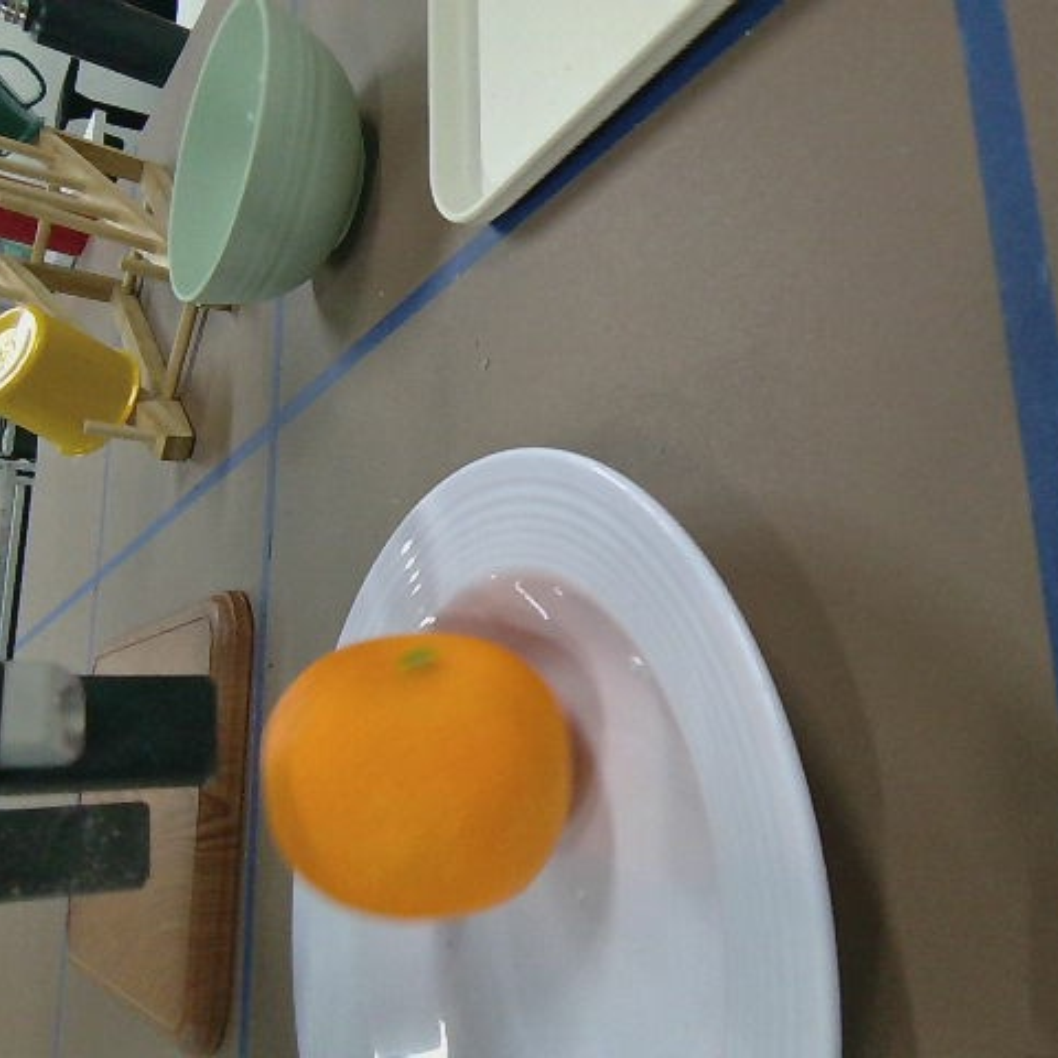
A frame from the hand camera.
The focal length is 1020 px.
Query: How wide is the orange from the gripper's point of view?
A) 7.4 centimetres B) 15.2 centimetres C) 3.6 centimetres D) 1.7 centimetres
Result: A) 7.4 centimetres
Query: Depth reading at the orange?
A) 11.9 centimetres B) 46.5 centimetres C) 91.9 centimetres D) 23.5 centimetres
Result: D) 23.5 centimetres
